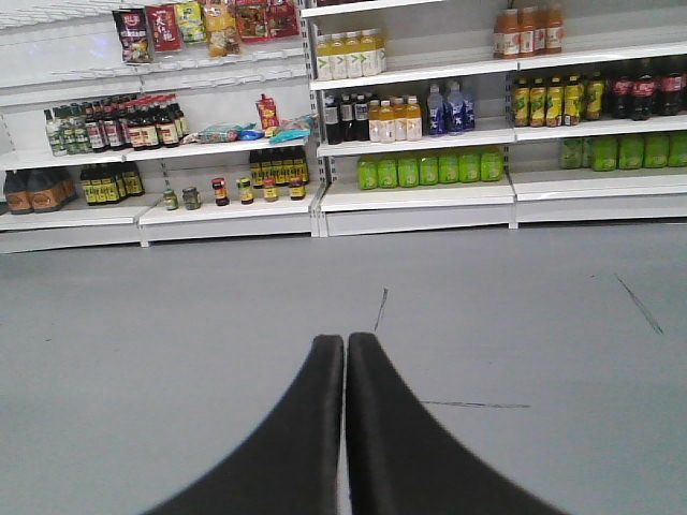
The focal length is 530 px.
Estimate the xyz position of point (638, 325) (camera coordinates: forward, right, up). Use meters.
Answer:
(1.645, 0.916, -0.260)

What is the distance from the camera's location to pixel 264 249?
250.5cm

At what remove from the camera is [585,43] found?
7.883 feet

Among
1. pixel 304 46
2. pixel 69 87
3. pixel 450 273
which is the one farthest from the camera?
pixel 69 87

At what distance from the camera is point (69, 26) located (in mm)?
2710

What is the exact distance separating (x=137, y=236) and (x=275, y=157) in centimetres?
80.1

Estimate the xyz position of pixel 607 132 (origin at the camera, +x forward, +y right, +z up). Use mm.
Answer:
(2237, 1117, 455)

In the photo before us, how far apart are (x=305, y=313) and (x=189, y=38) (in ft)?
5.09

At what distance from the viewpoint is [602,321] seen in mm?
1689

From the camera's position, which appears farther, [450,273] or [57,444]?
[450,273]

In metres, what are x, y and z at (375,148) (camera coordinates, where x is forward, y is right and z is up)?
(2.410, 0.160, 0.420)

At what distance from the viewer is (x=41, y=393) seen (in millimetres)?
1690

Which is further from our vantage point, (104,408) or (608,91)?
(608,91)

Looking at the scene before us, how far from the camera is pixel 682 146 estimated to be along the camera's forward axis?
2.33 metres

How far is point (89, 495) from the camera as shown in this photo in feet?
4.24

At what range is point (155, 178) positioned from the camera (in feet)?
9.79

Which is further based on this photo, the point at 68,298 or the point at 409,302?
the point at 68,298

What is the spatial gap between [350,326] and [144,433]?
0.71 metres

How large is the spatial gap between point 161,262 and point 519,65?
180.3 cm

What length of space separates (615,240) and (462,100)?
87.1 cm

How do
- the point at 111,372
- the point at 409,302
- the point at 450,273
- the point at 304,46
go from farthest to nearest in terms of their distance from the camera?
the point at 304,46 > the point at 450,273 > the point at 409,302 > the point at 111,372

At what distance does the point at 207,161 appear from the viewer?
288.4 centimetres

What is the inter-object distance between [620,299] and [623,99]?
0.95m
